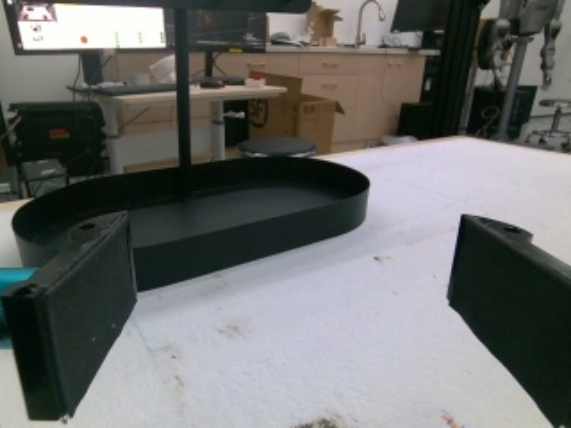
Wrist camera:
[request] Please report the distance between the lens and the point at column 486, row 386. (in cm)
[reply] 18 cm
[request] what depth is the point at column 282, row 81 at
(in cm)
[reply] 233 cm
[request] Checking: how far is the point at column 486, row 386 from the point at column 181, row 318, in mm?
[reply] 153 mm
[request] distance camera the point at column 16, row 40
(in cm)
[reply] 131 cm
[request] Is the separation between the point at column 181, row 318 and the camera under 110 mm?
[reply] No
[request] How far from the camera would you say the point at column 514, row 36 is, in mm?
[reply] 3294 mm
